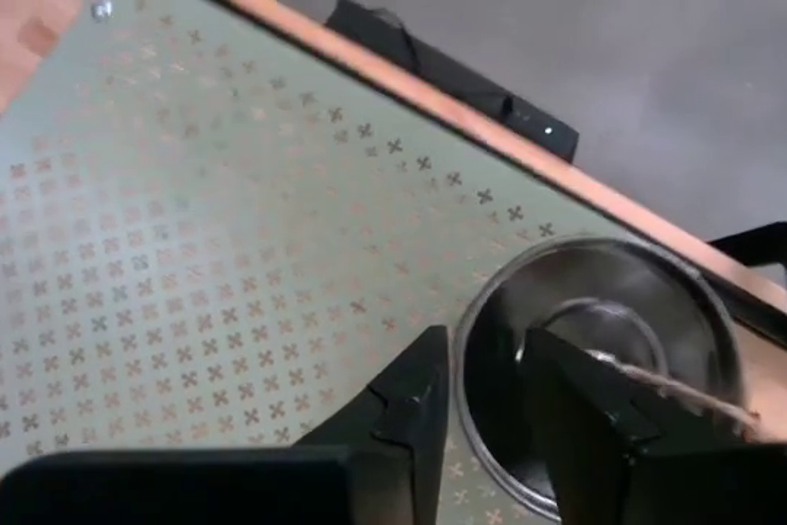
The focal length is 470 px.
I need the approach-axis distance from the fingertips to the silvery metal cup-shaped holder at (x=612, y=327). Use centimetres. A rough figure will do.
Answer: 2
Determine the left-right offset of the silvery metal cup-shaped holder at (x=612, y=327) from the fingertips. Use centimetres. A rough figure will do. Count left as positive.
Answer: -3
